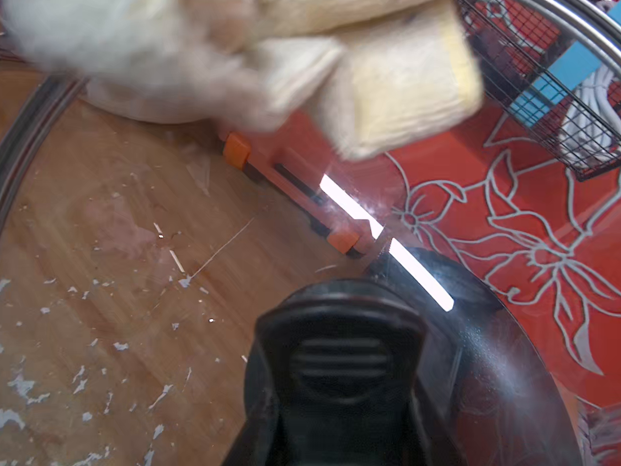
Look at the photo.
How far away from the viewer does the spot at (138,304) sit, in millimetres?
Around 340 mm
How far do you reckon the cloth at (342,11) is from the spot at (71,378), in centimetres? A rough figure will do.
Around 32 cm
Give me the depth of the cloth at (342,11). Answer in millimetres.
Around 88 mm
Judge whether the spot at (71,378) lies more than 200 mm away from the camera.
Yep
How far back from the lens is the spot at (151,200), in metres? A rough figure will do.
Around 0.41 m
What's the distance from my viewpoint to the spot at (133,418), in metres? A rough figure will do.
Around 0.29 m
